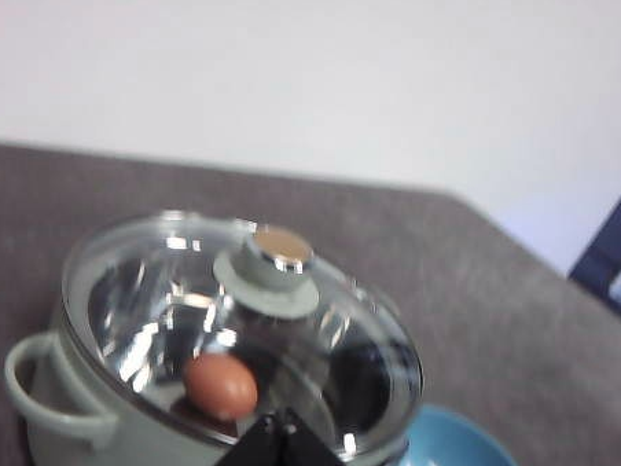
side-to-side offset of the brown egg from fingertips
Give it in centimeters.
4.0 to the left
Would moving the gripper 43 centimetres in its pointing direction leave it still before the lid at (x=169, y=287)?
no
Horizontal alignment with the lid requires moving which way, left or right?
left
Give the along-axis distance from the fingertip plane to the brown egg. Give it in centimeters. Just the number.
26.7
